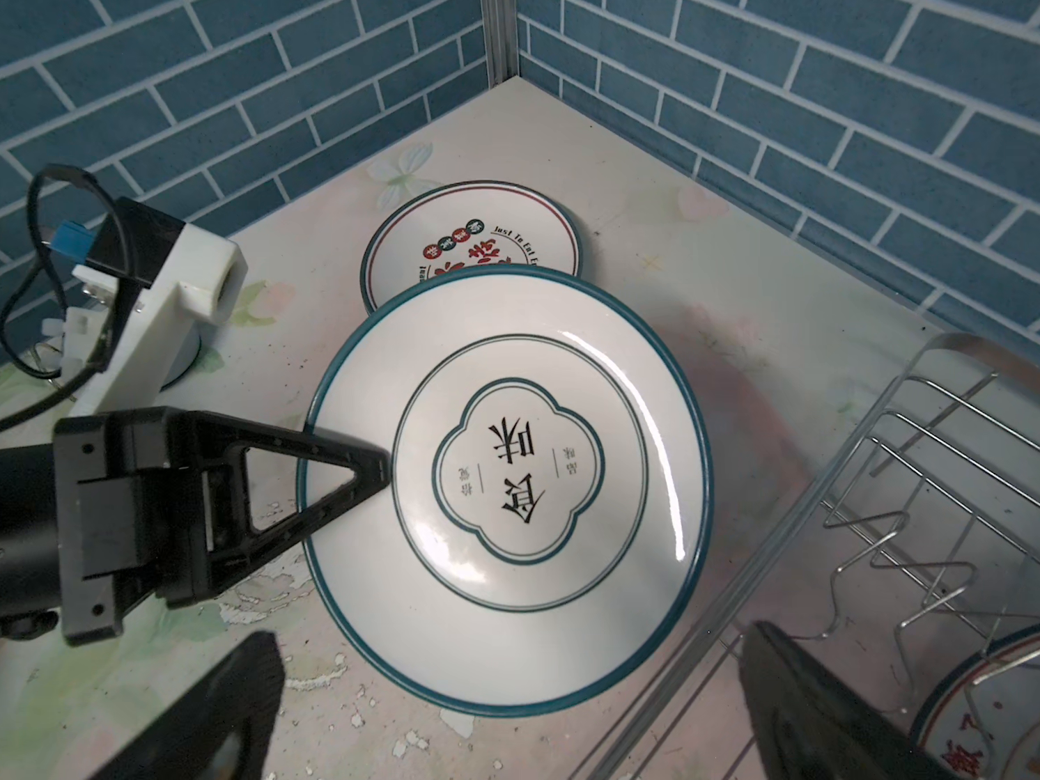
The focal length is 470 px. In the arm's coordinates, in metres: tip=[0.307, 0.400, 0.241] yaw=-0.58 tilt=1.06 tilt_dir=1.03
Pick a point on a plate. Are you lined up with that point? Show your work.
Plate: at (503, 578)
Where the gripper would land if it went straight down: (520, 685)
Error right in the image ≈ -0.006 m
Error up in the image ≈ 0.039 m
Image right, in the arm's axes = (cos(yaw), sin(yaw)) = (cos(-0.58), sin(-0.58)) = (0.836, -0.548)
Image up, in the arm's axes = (-sin(yaw), cos(yaw)) = (0.548, 0.836)
Move = error right · image right + error up · image up = -0.006 · (0.836, -0.548) + 0.039 · (0.548, 0.836) = (0.016, 0.036) m
Goal = tip + move = (0.307, 0.400) + (0.016, 0.036) = (0.323, 0.436) m
Distance to move = √(0.016² + 0.036²) = 0.039 m
Lined up (within 0.02 m)? 0.039 ≥ 0.02, so no
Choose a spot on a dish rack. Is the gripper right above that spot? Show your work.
Dish rack: at (977, 520)
Where the gripper would land if it went straight down: (520, 685)
Error right in the image ≈ 0.304 m
Error up in the image ≈ 0.089 m
Image right, in the arm's axes = (cos(yaw), sin(yaw)) = (cos(-0.58), sin(-0.58)) = (0.836, -0.548)
Image up, in the arm's axes = (-sin(yaw), cos(yaw)) = (0.548, 0.836)
Move = error right · image right + error up · image up = 0.304 · (0.836, -0.548) + 0.089 · (0.548, 0.836) = (0.303, -0.092) m
Goal = tip + move = (0.307, 0.400) + (0.303, -0.092) = (0.610, 0.308) m
Distance to move = √(0.303² + (-0.092)²) = 0.317 m
Lined up (within 0.02 m)? 0.317 ≥ 0.02, so no
